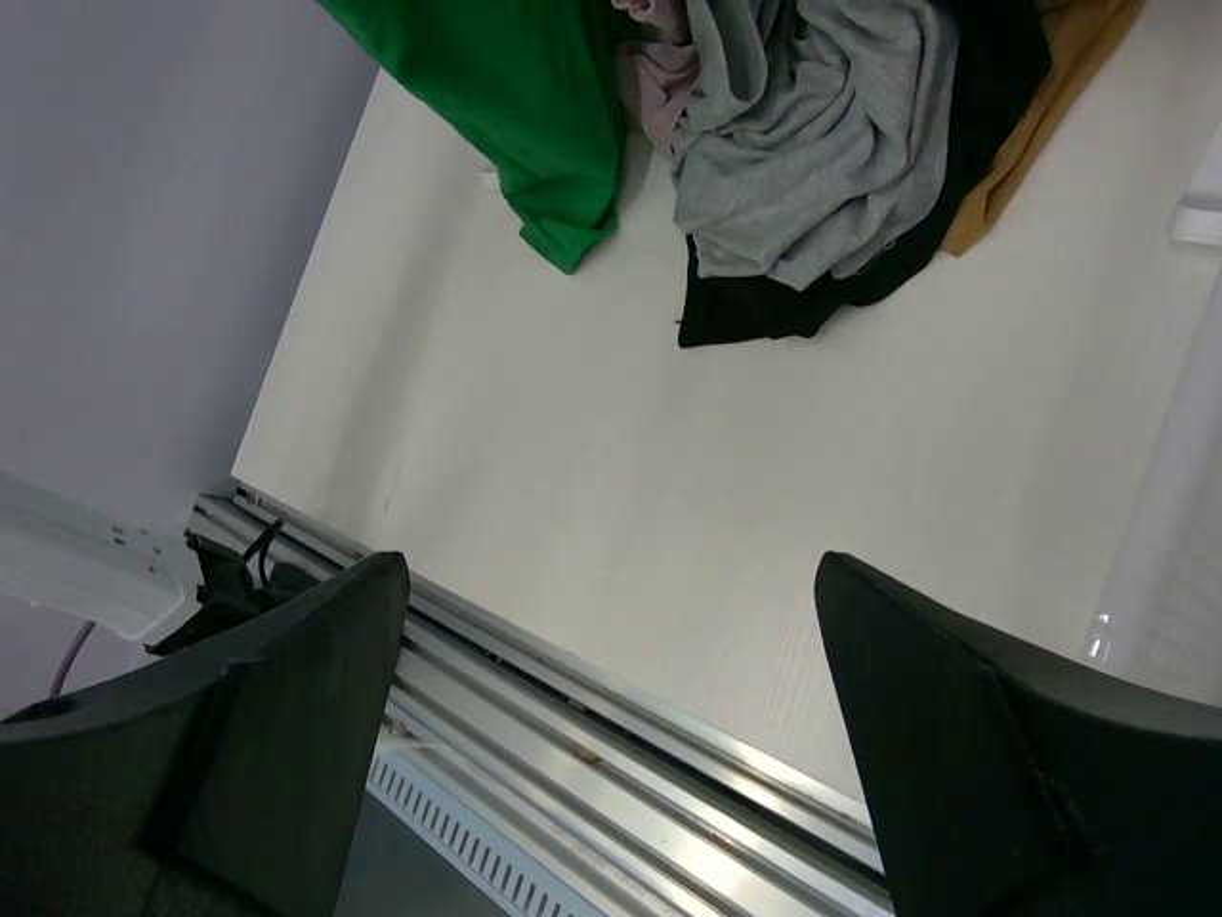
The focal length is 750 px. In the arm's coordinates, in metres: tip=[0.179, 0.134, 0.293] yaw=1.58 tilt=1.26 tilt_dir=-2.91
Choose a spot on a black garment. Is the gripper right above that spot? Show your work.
Black garment: at (1003, 65)
Going straight down, the gripper lands at: (944, 651)
Gap right in the image ~ 0.081 m
Gap up in the image ~ 0.291 m
Image right, in the arm's axes = (cos(yaw), sin(yaw)) = (cos(1.58), sin(1.58)) = (-0.009, 1.000)
Image up, in the arm's axes = (-sin(yaw), cos(yaw)) = (-1.000, -0.009)
Move = gap right * image right + gap up * image up = 0.081 * (-0.009, 1.000) + 0.291 * (-1.000, -0.009) = (-0.292, 0.078) m
Target = tip + move = (0.179, 0.134) + (-0.292, 0.078) = (-0.113, 0.212) m
Distance to move = sqrt((-0.292)**2 + 0.078**2) = 0.302 m
Lined up (within 0.02 m)? 0.302 >= 0.02, so no
